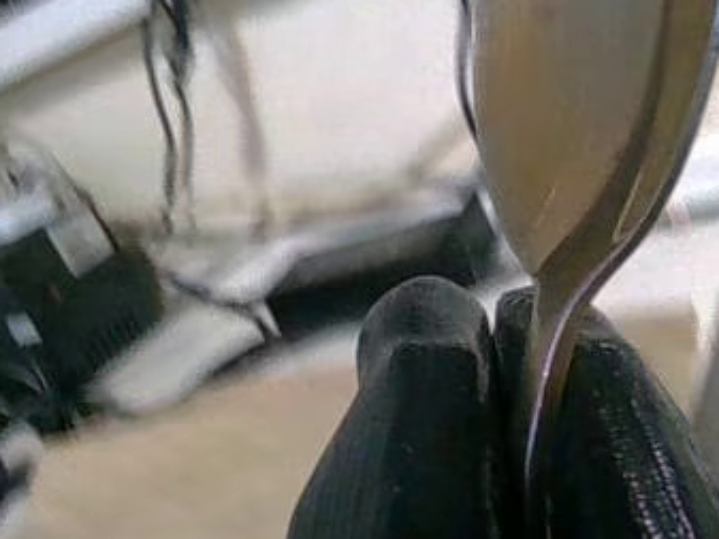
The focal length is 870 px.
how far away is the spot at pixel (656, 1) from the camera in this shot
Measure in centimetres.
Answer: The spot at pixel (656, 1) sits about 6.6 cm away.
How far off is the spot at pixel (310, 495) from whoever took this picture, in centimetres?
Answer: Approximately 6.9 cm.
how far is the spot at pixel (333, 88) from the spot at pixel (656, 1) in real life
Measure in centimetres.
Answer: Around 44.5 cm, point to point.
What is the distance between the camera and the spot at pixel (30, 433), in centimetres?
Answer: The spot at pixel (30, 433) sits about 52.8 cm away.
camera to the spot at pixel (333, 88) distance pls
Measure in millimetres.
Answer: It's 501 mm away.
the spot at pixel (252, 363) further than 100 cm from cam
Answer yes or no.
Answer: no
